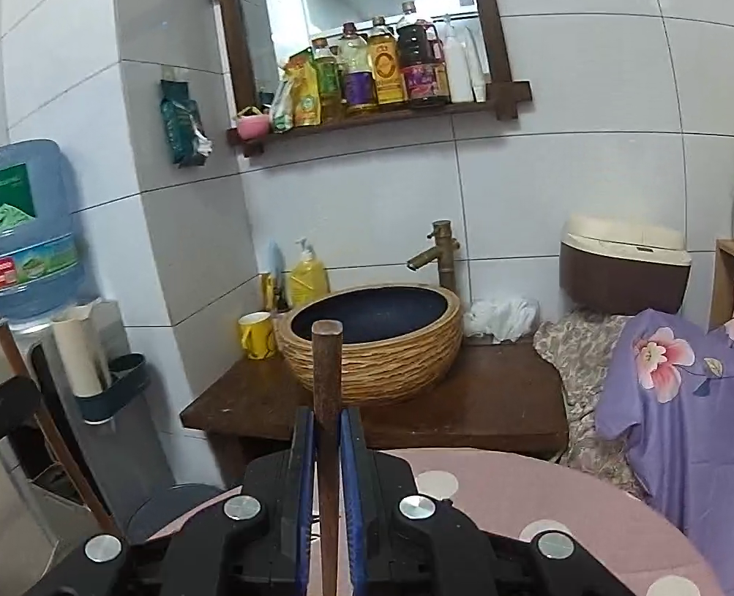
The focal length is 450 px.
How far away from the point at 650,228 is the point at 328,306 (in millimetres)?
752

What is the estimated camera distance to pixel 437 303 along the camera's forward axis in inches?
38.82

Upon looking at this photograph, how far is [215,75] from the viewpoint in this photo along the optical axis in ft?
3.494

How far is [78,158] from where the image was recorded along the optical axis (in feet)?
2.752

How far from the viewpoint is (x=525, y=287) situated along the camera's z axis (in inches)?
42.81

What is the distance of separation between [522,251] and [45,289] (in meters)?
1.102

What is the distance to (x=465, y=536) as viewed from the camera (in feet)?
0.232

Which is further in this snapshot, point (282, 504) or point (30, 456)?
point (30, 456)

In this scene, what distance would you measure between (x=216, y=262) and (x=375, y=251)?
1.336 feet

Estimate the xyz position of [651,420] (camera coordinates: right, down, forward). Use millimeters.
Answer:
(451, 186, 585)

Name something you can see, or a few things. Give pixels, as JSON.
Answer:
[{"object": "woven basin", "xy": [373, 339]}]

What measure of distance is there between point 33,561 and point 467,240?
58.63 inches

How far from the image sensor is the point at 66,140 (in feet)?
2.733

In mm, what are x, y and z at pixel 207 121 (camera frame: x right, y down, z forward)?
(-401, -459, 1042)

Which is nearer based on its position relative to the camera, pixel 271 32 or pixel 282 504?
pixel 282 504

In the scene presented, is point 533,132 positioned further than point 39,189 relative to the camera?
Yes

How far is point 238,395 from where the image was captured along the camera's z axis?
964 mm

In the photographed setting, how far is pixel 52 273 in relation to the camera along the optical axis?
78.1cm
